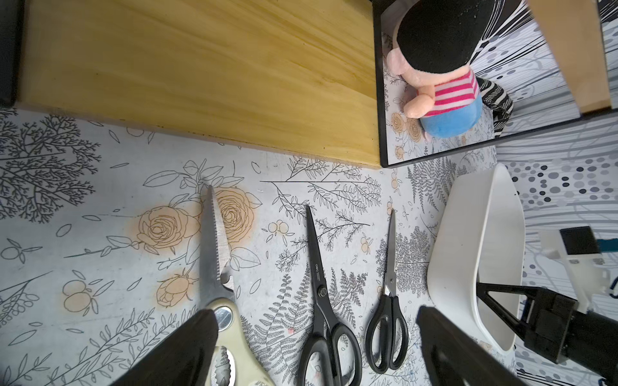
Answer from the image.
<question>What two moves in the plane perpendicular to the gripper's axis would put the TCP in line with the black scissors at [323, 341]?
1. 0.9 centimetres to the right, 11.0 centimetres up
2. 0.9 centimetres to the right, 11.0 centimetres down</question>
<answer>2. 0.9 centimetres to the right, 11.0 centimetres down</answer>
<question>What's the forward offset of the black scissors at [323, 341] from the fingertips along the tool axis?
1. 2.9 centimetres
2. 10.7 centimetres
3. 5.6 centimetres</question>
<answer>3. 5.6 centimetres</answer>
